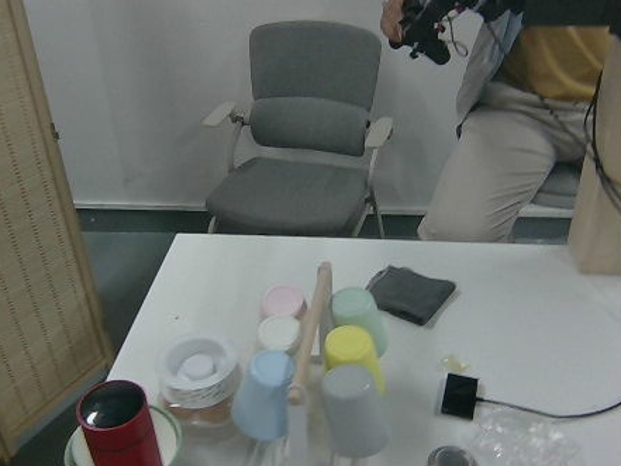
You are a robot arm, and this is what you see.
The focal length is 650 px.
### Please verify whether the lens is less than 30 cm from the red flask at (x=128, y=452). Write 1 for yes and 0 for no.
0

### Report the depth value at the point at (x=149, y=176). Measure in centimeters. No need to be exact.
249 cm

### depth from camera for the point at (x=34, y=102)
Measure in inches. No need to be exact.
55 in

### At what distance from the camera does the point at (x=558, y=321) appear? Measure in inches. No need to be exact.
40 in

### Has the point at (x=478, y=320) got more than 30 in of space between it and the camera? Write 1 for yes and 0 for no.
1

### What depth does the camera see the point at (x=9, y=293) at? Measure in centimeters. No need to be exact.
143 cm

